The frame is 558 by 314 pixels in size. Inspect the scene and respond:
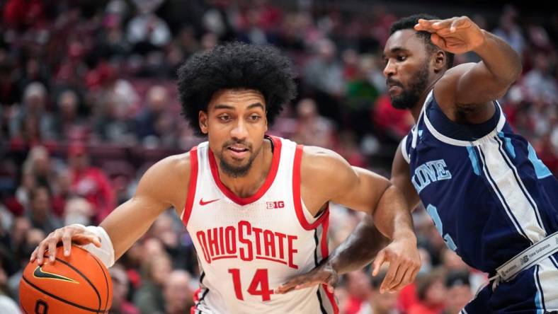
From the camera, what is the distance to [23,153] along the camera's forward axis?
2024cm

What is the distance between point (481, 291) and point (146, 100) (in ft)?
56.4

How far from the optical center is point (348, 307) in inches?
675

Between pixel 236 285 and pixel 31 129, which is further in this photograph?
pixel 31 129

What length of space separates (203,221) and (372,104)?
1986cm

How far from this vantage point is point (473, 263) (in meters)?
8.32

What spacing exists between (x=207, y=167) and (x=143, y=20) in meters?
19.6

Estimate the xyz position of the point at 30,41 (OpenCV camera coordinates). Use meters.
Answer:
(-4.37, -2.03, 25.60)

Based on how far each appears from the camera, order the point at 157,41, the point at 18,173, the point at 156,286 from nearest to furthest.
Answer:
1. the point at 156,286
2. the point at 18,173
3. the point at 157,41

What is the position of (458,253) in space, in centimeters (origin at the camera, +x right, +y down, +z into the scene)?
(104, 56, 844)

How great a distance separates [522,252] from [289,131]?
17700 mm

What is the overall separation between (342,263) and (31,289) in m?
2.26

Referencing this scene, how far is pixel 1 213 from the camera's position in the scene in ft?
58.7

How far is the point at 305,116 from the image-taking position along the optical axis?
79.8ft

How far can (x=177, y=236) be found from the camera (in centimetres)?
1935

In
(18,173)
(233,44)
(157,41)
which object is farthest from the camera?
(157,41)

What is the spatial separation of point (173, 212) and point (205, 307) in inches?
447

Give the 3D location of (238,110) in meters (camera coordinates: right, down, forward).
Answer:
(-0.24, -0.28, 8.69)

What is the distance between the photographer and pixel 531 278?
7712 mm

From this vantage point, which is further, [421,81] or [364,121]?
[364,121]

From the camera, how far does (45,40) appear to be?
26.2 meters

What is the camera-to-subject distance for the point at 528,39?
38.0 meters
